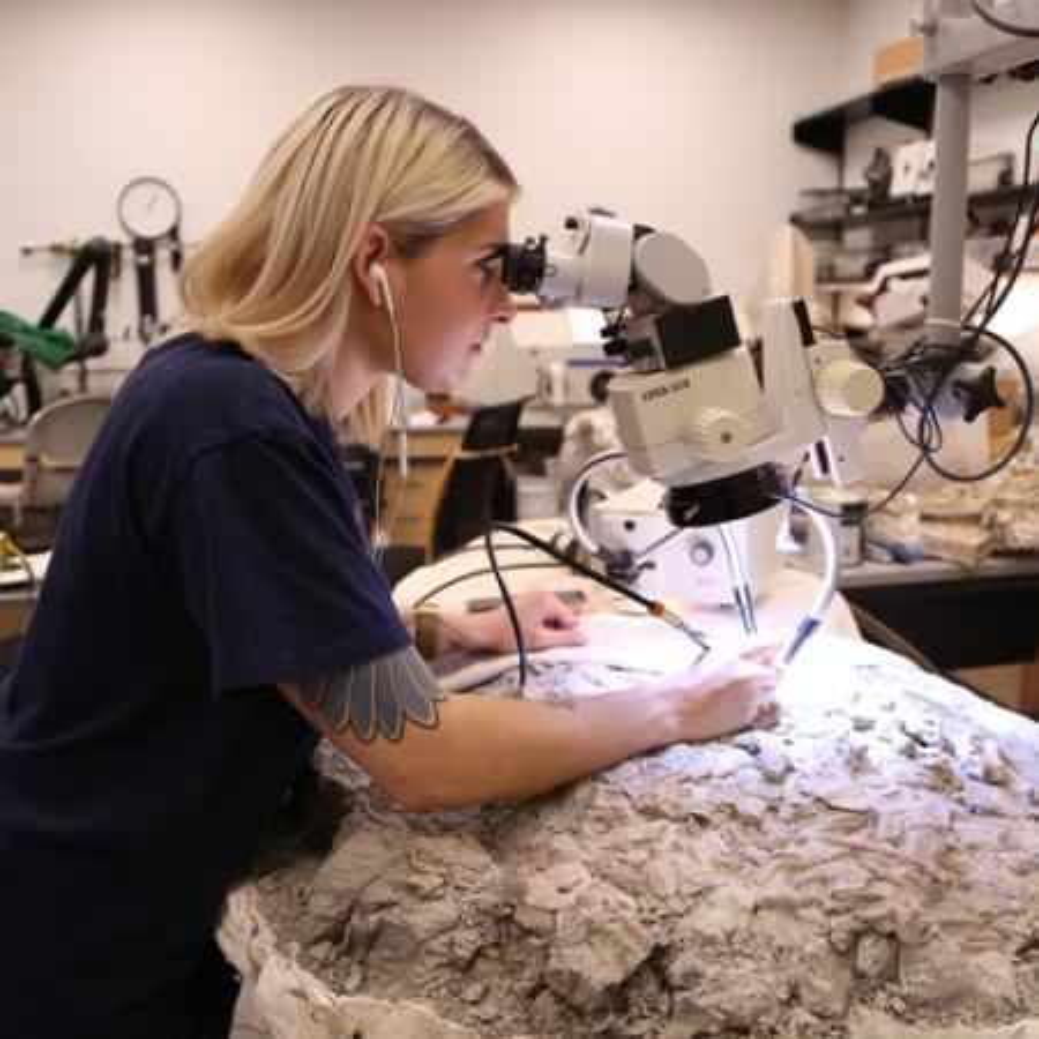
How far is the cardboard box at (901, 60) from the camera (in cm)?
429.3
